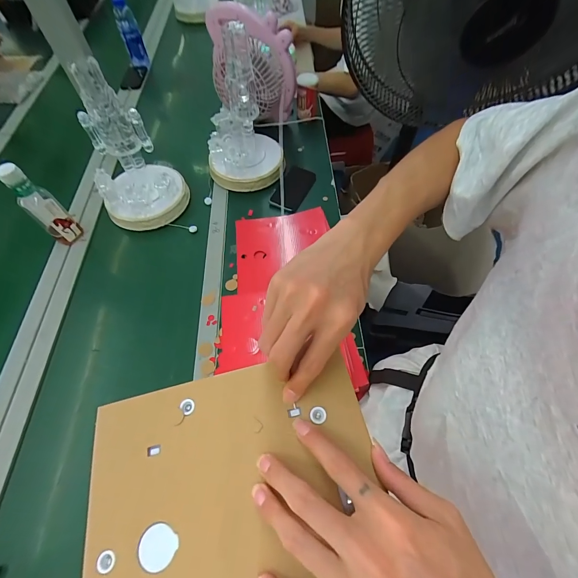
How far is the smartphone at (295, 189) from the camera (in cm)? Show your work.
Opposite edges: (303, 168), (278, 209)
Actual span across the view ~ 13.0 cm
Span in pixels = sqrt((303 - 278)**2 + (209 - 168)**2) = 48 px
Focal length ~ 320 px
Depth = focal length * actual span / span in pixels = 320 * 13.0 / 48 = 86.7 cm
